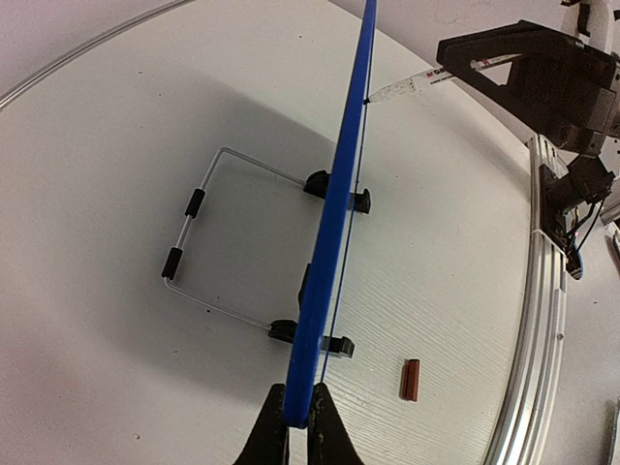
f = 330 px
- Judging by depth only, is the spot at pixel [122, 197] nearer to the viewer than the spot at pixel [110, 401]? Write 1 for yes and 0 for no.
= 0
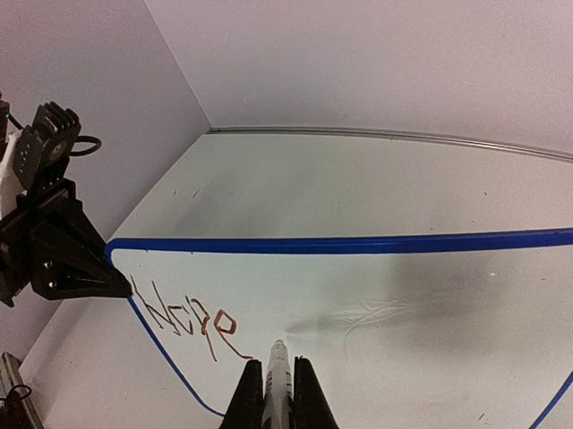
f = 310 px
- Judging by depth only, is the spot at pixel [219, 310] nearer to the viewer than the spot at pixel [467, 256]? Write 1 for yes and 0 for no.
= 0
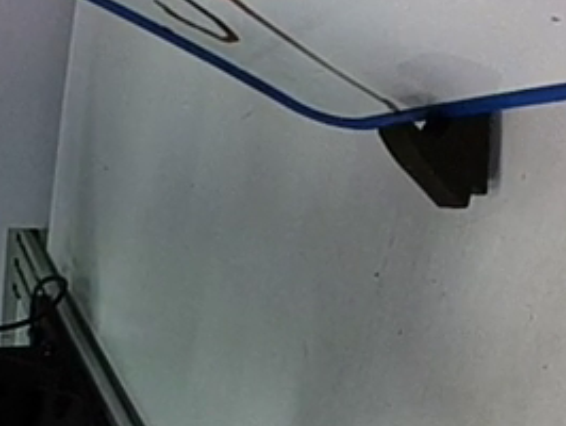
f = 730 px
- Judging by depth only, is the spot at pixel [258, 341] nearer to the viewer than the spot at pixel [435, 116]? Write 1 for yes and 0 for no.
= 0
